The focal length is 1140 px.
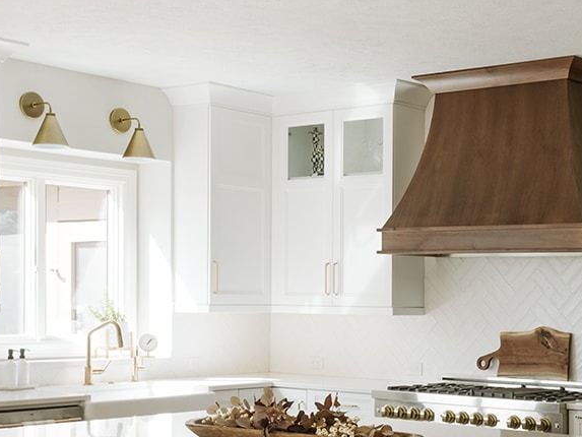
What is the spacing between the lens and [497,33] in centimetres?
523

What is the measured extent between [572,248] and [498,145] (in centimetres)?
79

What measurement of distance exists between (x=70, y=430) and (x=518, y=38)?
2.69m

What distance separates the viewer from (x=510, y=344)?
6315 millimetres

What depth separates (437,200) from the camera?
19.9 ft

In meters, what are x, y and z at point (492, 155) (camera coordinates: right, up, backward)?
(1.05, 0.33, -5.92)

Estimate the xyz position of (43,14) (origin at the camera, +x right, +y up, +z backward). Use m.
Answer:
(-1.06, 0.87, -5.18)

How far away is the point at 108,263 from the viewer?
693 centimetres

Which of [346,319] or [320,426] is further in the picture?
[346,319]

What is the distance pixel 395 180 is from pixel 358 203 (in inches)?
11.3

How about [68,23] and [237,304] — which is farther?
[237,304]

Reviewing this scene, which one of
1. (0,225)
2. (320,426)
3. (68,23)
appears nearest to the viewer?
(320,426)

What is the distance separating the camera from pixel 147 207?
7022mm

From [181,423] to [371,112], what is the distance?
2826 mm

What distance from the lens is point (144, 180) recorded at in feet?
23.1

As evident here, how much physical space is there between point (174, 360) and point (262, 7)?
2.75 meters

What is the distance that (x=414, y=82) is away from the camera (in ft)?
21.5

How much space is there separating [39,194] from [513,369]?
2822mm

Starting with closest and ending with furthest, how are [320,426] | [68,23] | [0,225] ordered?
[320,426] → [68,23] → [0,225]

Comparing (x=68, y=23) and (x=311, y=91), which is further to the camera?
(x=311, y=91)

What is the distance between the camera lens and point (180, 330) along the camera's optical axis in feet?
23.0

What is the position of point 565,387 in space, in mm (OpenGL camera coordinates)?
(1466, -903, -5943)

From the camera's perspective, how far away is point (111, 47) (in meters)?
5.79
